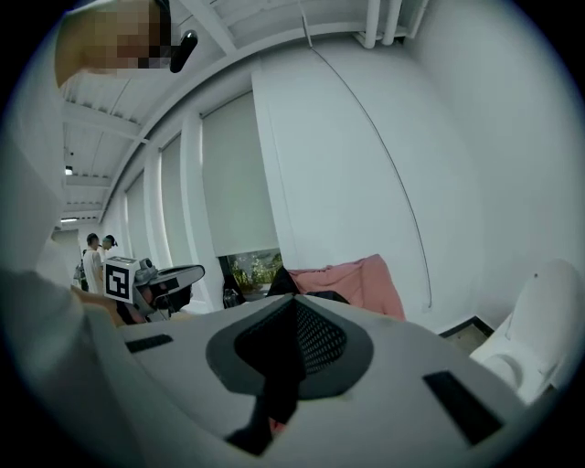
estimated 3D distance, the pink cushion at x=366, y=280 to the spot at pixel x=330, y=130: 92.4 cm.
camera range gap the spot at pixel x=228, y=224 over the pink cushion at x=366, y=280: 48.6 cm.
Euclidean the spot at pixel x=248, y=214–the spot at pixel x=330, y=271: 78.2 cm.
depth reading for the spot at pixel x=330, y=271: 76.7 cm.
